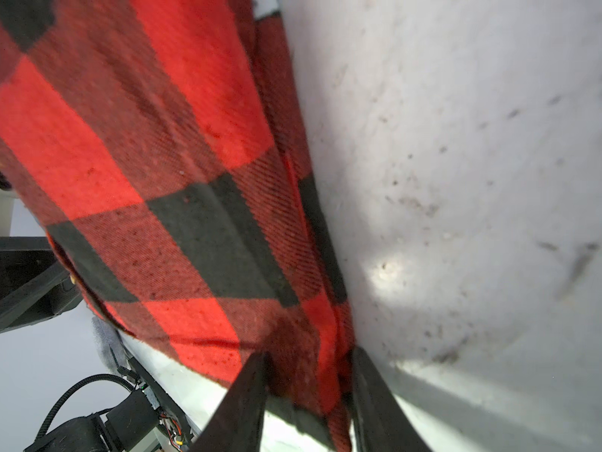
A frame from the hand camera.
Pixel column 414, row 191 lies at roughly 2.4 inches from the camera.
Comparing how far pixel column 496, row 383 and pixel column 63, row 214 are from the camera, the nearer is pixel column 496, row 383.
Pixel column 113, row 414 appears at a camera distance of 14.9 inches.
Along the depth axis, pixel column 148, row 301 lies beyond pixel column 503, row 269 by 2.2 inches.
Pixel column 458, row 420 lies at roughly 3.1 inches from the camera.
Taking depth into account, pixel column 63, row 214 and pixel column 148, row 301 are 1.8 inches apart.
